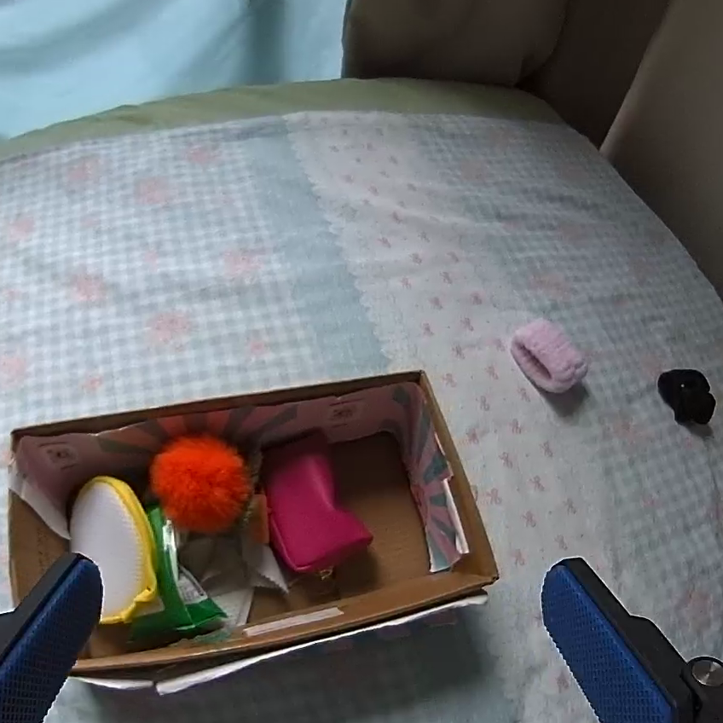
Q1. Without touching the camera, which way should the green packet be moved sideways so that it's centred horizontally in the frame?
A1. Right.

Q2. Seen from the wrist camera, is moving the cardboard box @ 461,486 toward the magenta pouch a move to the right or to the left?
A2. Left.

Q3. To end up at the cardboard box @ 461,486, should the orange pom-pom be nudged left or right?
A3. Right.

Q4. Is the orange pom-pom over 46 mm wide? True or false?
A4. True.

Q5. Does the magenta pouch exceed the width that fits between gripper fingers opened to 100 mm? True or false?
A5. False.

